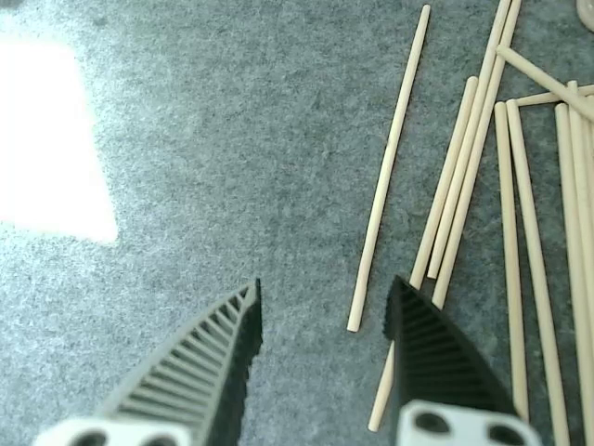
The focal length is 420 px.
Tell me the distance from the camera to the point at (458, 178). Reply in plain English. It's roughly 8.7 inches from the lens.
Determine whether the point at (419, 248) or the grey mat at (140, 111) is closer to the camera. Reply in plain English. That's the point at (419, 248).
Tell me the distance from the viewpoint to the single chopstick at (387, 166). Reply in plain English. 9.0 inches or so.
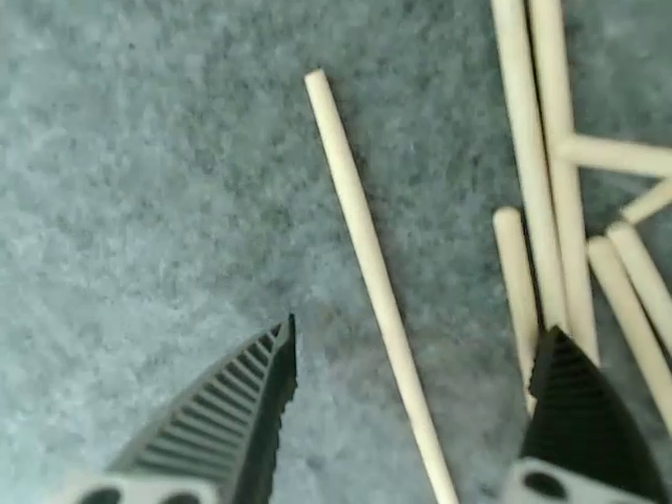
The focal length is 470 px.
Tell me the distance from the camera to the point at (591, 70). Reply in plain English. It's roughly 4.0 inches from the lens.
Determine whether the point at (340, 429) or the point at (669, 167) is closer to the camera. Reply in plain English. That's the point at (669, 167).
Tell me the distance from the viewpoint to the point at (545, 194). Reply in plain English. 4.2 inches or so.
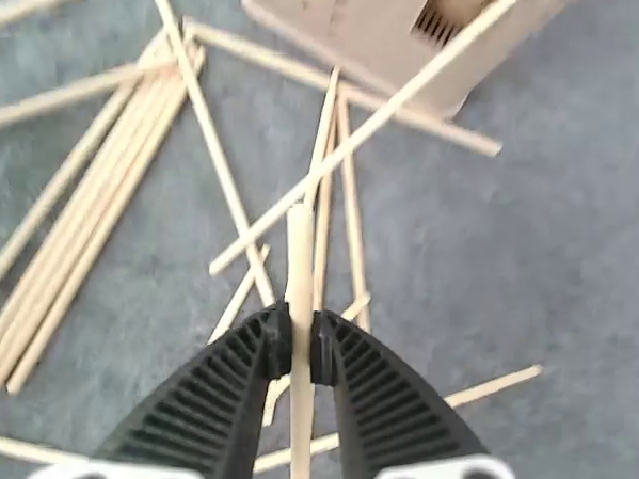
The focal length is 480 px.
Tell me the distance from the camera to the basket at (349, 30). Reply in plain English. It's roughly 9.8 inches from the lens.
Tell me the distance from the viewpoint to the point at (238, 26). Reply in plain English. 10.8 inches or so.
